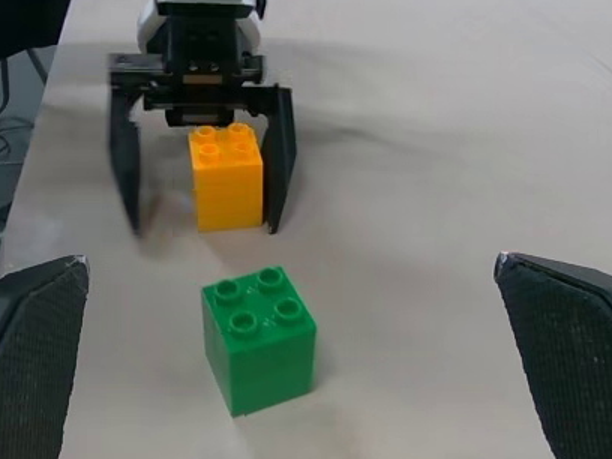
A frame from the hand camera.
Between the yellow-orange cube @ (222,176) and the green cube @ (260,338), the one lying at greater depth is the yellow-orange cube.
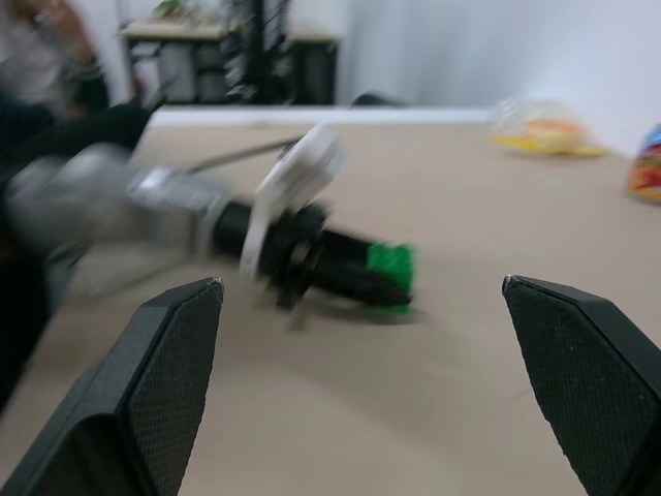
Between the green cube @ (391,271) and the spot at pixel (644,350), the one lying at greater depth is the green cube @ (391,271).
